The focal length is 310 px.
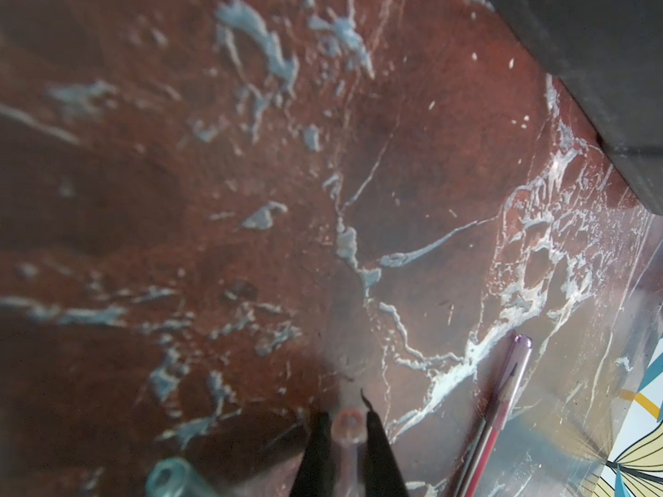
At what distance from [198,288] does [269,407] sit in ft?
0.13

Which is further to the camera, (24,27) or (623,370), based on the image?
(623,370)

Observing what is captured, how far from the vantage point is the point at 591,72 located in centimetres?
9.3

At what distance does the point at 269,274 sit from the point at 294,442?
0.05m

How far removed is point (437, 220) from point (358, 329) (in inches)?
1.65

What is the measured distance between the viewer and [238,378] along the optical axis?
76 millimetres

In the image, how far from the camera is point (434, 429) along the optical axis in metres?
0.14

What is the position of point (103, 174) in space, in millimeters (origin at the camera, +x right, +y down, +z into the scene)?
(-37, -11, 53)

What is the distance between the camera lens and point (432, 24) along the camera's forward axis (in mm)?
79

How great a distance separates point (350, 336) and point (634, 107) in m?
0.12

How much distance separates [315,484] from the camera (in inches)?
2.62

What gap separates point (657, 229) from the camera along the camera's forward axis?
10.38 inches

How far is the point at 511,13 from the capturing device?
0.272ft

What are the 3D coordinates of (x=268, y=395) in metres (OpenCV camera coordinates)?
(-0.016, 0.037, 0.083)

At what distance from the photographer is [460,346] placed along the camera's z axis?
0.13 m

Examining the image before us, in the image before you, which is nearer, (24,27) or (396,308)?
(24,27)

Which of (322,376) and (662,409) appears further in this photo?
(662,409)
